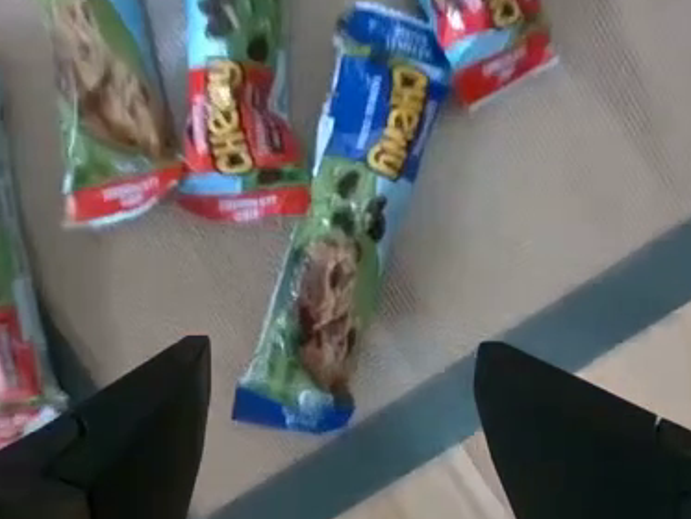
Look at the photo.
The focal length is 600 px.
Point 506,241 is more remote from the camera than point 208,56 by three centimetres.
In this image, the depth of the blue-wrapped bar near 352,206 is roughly nineteen centimetres.
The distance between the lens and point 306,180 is twenty centimetres.
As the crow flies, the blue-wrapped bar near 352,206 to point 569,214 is eight centimetres.
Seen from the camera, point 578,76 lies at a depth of twenty-one centimetres.
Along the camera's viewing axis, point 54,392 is twenty centimetres out.
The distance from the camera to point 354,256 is twenty centimetres.
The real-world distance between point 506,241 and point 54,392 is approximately seventeen centimetres.
